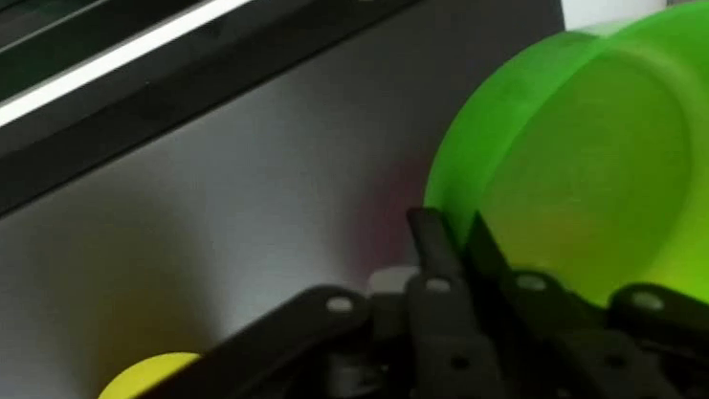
[request] Give me the depth of the point at (62, 309). Measure in cm. Format: JSON
[reply] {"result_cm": 23.9}
[request] Give me the depth of the point at (428, 292). Measure in cm. Format: JSON
[reply] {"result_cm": 12.6}
[request] Give me the depth of the point at (419, 353). Measure in cm. Format: JSON
[reply] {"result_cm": 10.1}
